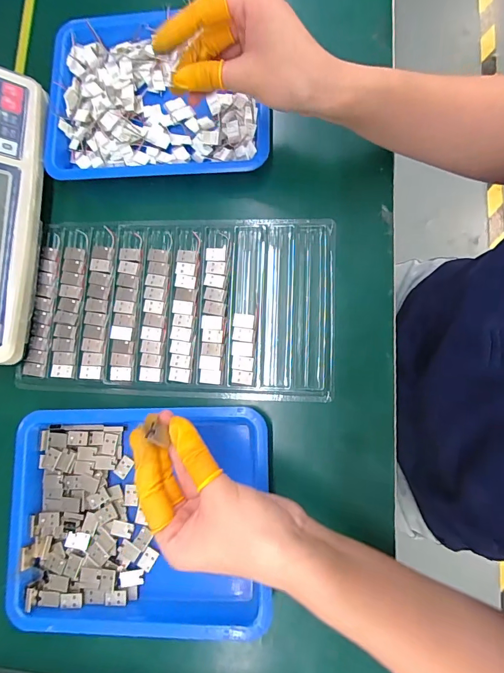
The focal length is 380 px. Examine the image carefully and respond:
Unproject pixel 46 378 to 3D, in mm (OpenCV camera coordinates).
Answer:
(-191, 39, 353)

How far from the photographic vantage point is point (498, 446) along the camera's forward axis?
228 mm

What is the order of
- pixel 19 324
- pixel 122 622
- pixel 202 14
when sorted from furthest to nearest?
pixel 19 324 → pixel 122 622 → pixel 202 14

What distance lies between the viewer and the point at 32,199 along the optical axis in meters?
0.354

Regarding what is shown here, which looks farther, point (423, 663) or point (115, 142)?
point (115, 142)

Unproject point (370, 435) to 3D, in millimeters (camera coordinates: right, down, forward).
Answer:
(101, 84, 321)

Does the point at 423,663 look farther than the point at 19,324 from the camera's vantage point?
No

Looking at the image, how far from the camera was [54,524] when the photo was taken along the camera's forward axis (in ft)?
1.063

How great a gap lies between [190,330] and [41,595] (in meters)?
0.251

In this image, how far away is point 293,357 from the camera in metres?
0.335

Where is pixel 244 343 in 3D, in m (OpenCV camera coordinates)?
(-0.007, 0.007, 0.337)

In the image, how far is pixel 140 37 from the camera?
384 millimetres

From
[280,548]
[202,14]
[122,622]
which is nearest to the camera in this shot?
[280,548]

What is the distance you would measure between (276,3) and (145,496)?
1.115ft

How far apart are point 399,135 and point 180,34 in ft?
0.598

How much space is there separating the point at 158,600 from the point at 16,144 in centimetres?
42.2

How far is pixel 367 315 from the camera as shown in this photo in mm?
335

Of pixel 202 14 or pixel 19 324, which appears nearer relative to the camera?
pixel 202 14

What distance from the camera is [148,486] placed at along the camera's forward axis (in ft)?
0.818

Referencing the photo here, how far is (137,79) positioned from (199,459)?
1.220ft

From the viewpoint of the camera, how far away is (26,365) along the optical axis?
356mm

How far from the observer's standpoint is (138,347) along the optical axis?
0.347 meters

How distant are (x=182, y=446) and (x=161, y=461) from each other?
0.026 m
